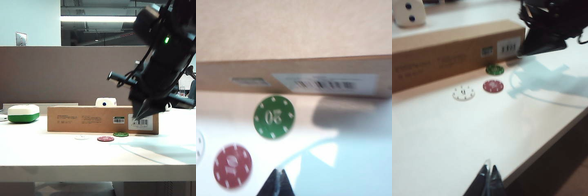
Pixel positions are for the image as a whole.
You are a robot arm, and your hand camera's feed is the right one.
| required vertical end effector shift to the brown rectangular box at x=434, y=45, wrist frame | 0.7 centimeters up |
| depth at the brown rectangular box at x=434, y=45 | 30.9 centimeters |
| required lateral move for the brown rectangular box at x=434, y=45 | left |
| Euclidean distance to the green chip at x=495, y=69 from fingertips | 30.5 centimeters |
